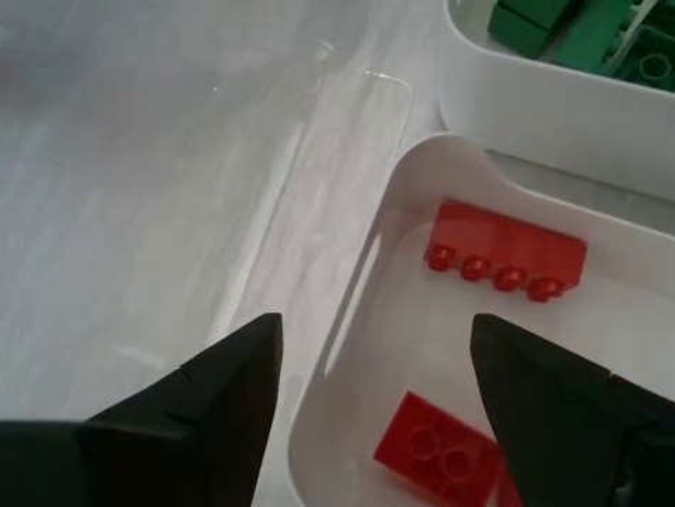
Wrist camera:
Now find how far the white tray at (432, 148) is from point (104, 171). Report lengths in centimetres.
20.1cm

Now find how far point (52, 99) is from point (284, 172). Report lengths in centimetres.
16.4cm

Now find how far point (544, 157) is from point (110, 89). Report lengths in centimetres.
26.0cm

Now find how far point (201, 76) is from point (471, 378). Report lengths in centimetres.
23.4cm

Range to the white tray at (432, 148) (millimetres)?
173mm

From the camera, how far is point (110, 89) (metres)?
0.283m

